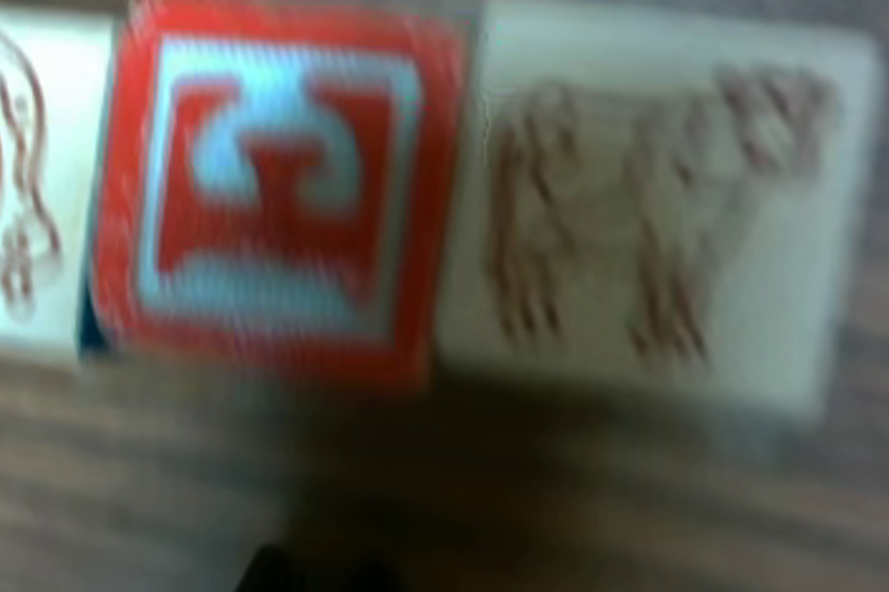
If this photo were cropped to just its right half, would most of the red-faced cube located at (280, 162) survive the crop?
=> no
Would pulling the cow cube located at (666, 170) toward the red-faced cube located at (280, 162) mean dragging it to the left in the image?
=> yes
